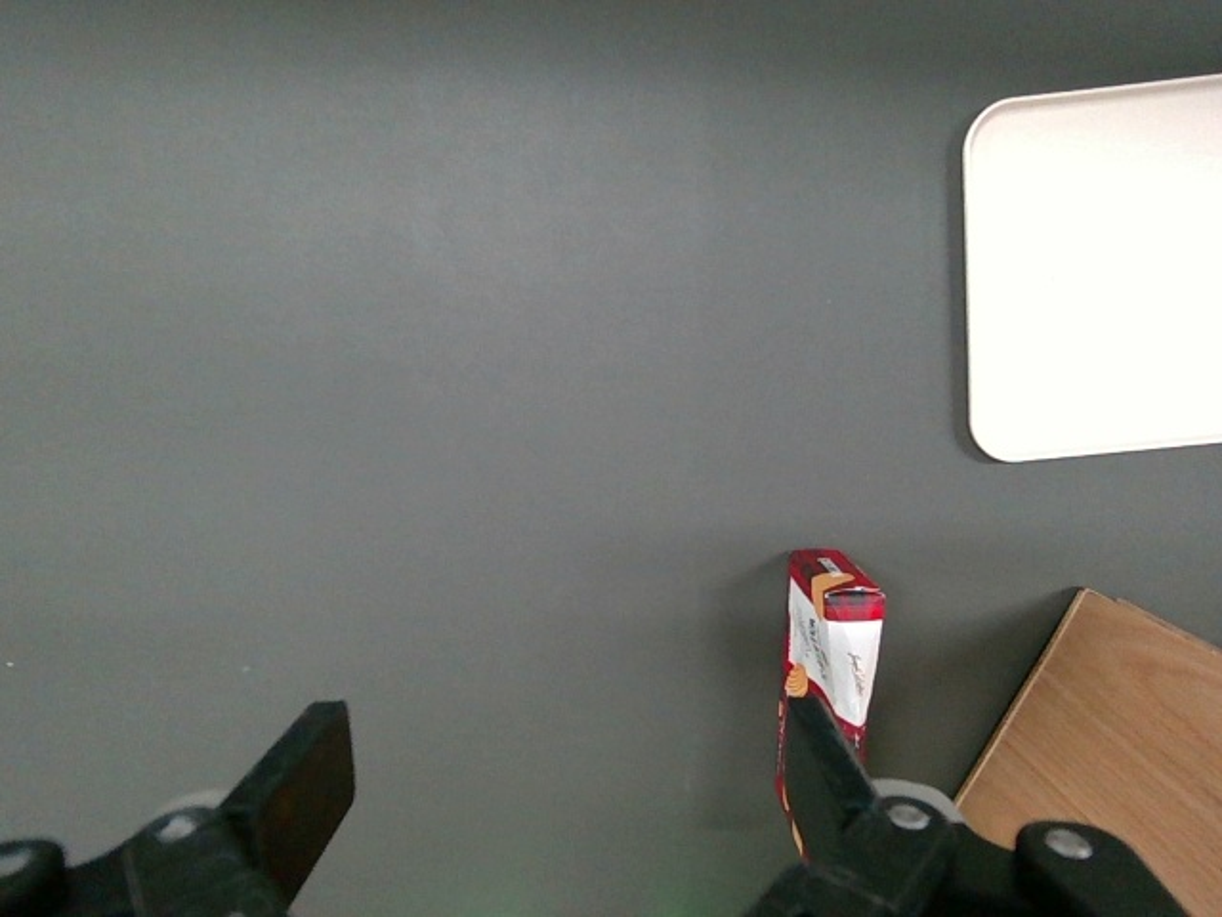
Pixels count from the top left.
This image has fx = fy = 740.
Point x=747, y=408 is 0.0 centimeters above the work surface.
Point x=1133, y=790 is 14.4 centimeters above the work surface.
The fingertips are 43.1 centimeters off the work surface.
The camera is 58.3 centimeters above the work surface.
